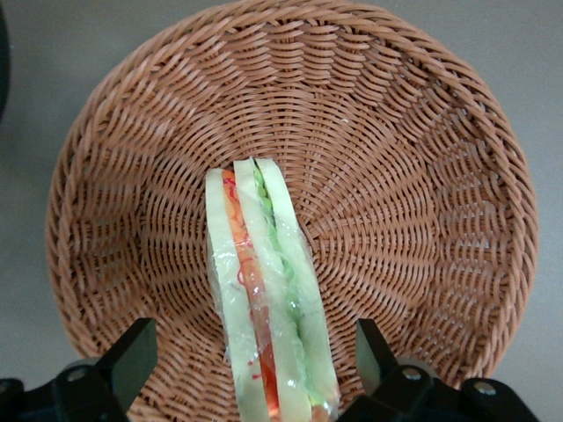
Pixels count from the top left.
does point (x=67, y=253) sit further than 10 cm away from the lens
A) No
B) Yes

B) Yes

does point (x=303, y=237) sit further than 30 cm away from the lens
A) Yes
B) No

B) No

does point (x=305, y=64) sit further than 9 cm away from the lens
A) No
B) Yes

B) Yes

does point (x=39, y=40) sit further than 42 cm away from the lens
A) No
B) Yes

A) No

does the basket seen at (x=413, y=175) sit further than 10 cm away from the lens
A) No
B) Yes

B) Yes

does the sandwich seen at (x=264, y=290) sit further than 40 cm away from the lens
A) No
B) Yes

A) No

